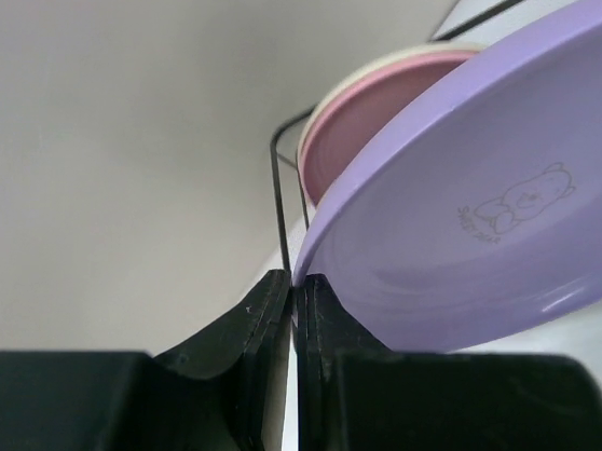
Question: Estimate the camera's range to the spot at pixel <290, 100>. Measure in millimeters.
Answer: 476 millimeters

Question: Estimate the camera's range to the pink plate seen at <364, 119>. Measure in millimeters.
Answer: 323 millimeters

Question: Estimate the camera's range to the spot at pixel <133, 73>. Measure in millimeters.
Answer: 365 millimeters

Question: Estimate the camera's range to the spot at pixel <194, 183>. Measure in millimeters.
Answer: 451 millimeters

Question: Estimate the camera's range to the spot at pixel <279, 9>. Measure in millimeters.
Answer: 418 millimeters

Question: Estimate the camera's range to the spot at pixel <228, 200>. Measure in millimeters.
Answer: 488 millimeters

